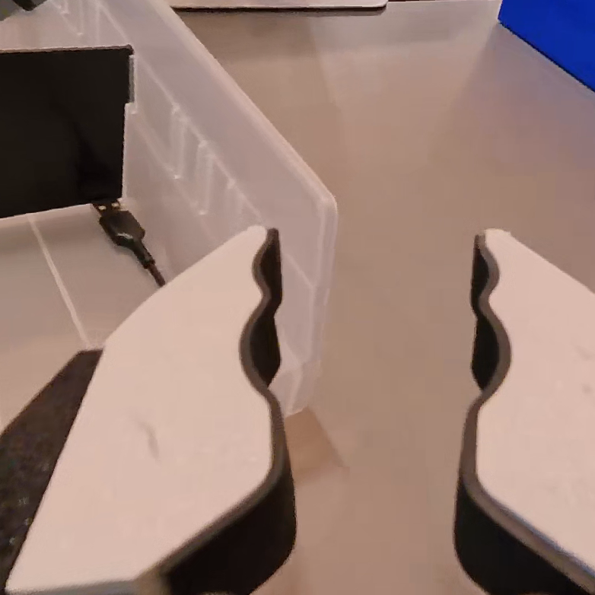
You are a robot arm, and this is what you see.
How far is the spot at pixel (554, 379) located from the spot at pixel (385, 149)? I need it in m.
Answer:
0.316 m
What depth does the camera see the spot at pixel (345, 263) at? I need it in m.
Answer:
0.302 m
Which object lies further away from the lens, the spot at pixel (380, 246) or the spot at pixel (385, 149)?
Answer:
the spot at pixel (385, 149)
